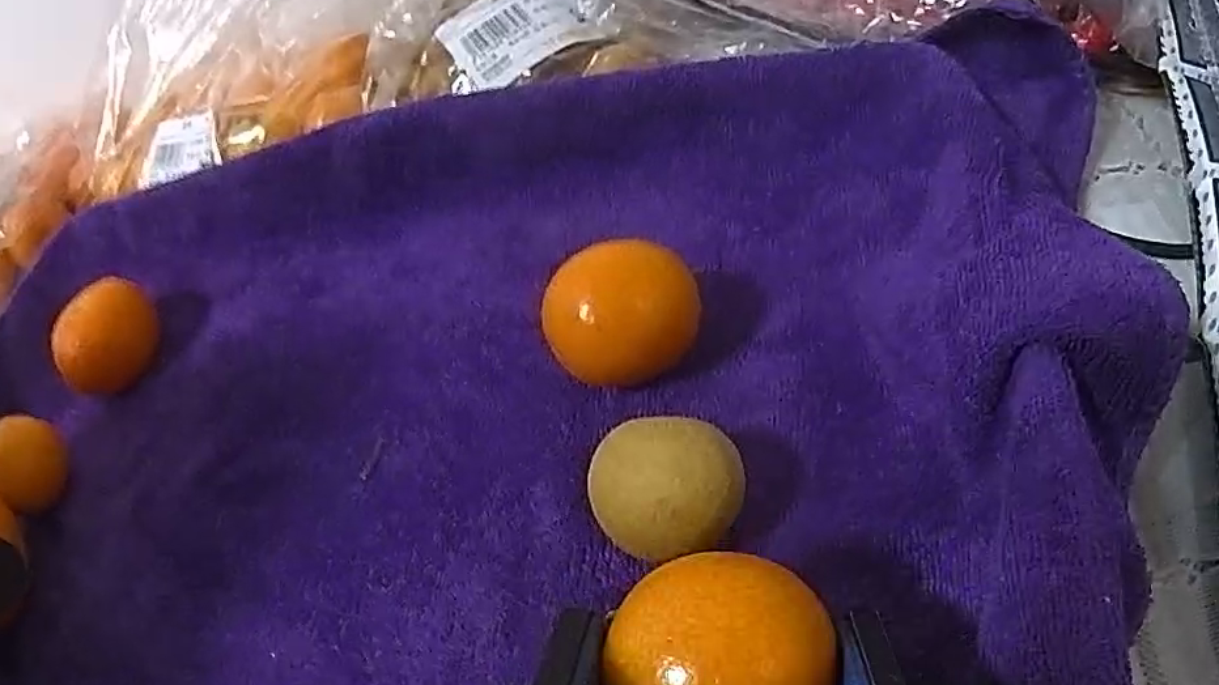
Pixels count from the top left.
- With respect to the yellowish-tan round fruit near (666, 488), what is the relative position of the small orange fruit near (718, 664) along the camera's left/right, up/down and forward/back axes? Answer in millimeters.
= right by 9; down by 21; back by 32
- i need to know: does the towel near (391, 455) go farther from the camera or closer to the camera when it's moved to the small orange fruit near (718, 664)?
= closer
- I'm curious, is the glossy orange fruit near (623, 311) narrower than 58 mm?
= Yes
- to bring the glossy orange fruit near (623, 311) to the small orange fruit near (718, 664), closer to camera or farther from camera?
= closer
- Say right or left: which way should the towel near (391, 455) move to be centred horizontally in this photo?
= right
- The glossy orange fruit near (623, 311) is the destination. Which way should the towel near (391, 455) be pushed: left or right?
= right
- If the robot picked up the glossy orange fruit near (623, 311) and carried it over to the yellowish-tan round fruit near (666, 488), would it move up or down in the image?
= down
